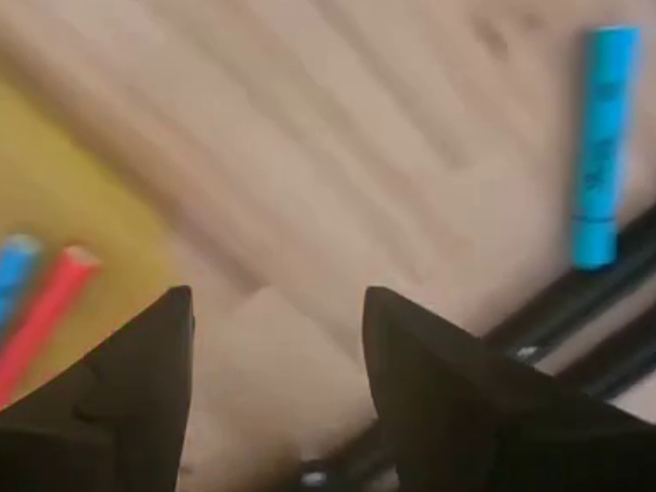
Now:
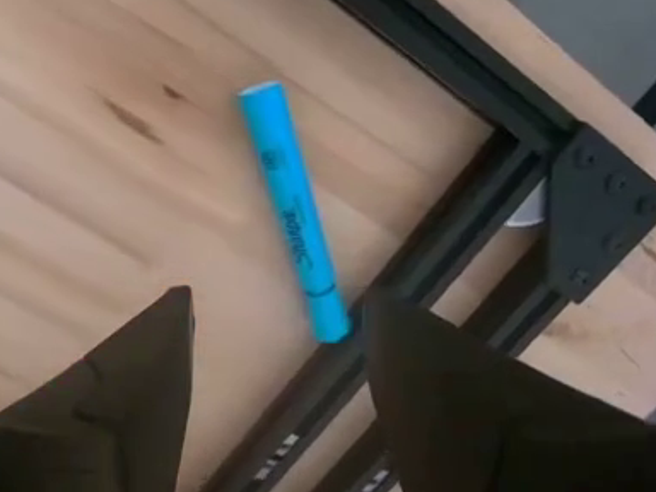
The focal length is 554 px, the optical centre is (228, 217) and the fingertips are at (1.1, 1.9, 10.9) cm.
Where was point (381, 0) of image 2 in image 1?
out of view
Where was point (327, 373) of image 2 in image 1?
[579, 295]
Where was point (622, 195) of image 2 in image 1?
out of view
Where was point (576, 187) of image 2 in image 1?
out of view
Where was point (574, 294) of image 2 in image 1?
out of view
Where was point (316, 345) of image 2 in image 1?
[568, 270]
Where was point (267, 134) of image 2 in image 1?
[611, 68]
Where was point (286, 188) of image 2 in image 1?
[610, 119]
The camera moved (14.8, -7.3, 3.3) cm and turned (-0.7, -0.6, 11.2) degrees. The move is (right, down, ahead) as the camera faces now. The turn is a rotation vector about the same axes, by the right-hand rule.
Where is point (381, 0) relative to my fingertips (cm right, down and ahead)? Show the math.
Match in image 1: out of view, so can't triangulate
Depth by eye ≈ 20.0 cm
Right of the camera = (x − centre x) × depth / focal length = (381 − 228) × 20.0 / 554 = 5.5 cm
Down from the camera = (y − centre y) × depth / focal length = (0 − 217) × 20.0 / 554 = -7.8 cm
From the fingertips = (right, down, depth) − fingertips = (5.5, -7.8, 20.0) − (1.1, 1.9, 10.9) = (4.4, -9.7, 9.1) cm
Would the fingertips close on that exact spot? no
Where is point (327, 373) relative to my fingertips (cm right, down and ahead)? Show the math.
Match in image 1: (579, 295)
Lens distortion: small
Corrected for the turn = (579, 295) rotated by (0.7, 0.6, -11.2) degrees = (595, 218)
Parallax in x = 595 − 327 = 268 px
Pixels from centre = 595 − 228 = 367 px
Depth = (focal length × move right − pixels from centre × move ahead) / parallax = (554 × 14.8 − 367 × 3.3) / 268 = (8199.2 − 1211.1) / 268 = 6988.1 / 268 = 26.1 cm
Right of the camera = (x − centre x) × depth / focal length = (327 − 228) × 26.1 / 554 = 4.7 cm
Down from the camera = (y − centre y) × depth / focal length = (373 − 217) × 26.1 / 554 = 7.3 cm
From the fingertips = (right, down, depth) − fingertips = (4.7, 7.3, 26.1) − (1.1, 1.9, 10.9) = (3.6, 5.4, 15.2) cm
Would the fingertips close on that exact spot? no
